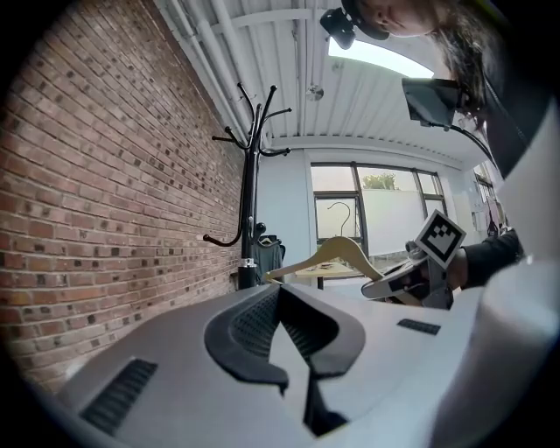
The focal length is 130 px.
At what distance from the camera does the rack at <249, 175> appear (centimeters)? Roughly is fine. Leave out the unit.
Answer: 41
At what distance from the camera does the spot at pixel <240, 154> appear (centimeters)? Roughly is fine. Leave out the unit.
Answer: 198
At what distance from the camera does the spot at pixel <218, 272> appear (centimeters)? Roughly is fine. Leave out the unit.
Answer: 131
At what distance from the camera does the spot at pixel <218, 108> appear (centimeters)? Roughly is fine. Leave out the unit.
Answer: 118
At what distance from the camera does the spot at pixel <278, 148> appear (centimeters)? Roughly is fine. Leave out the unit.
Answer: 218
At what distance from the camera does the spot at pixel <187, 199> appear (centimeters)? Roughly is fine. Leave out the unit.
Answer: 90
